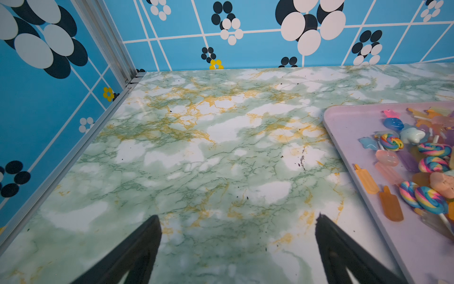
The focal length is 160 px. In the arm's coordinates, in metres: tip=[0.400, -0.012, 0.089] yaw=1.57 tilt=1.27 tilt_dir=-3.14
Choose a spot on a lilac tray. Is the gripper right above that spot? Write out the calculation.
Lilac tray: at (423, 250)
Spot straight below the gripper: (237, 255)
Offset right in the image ≈ 0.172 m
Offset up in the image ≈ 0.000 m
Image right, in the arm's axes = (cos(yaw), sin(yaw)) = (cos(1.57), sin(1.57)) = (0.001, 1.000)
Image up, in the arm's axes = (-sin(yaw), cos(yaw)) = (-1.000, 0.001)
Move = offset right · image right + offset up · image up = 0.172 · (0.001, 1.000) + 0.000 · (-1.000, 0.001) = (0.000, 0.172) m
Target = tip + move = (0.400, -0.012) + (0.000, 0.172) = (0.400, 0.160) m
Distance to move = √(0.000² + 0.172²) = 0.172 m
Lined up (within 0.02 m)? 0.172 ≥ 0.02, so no
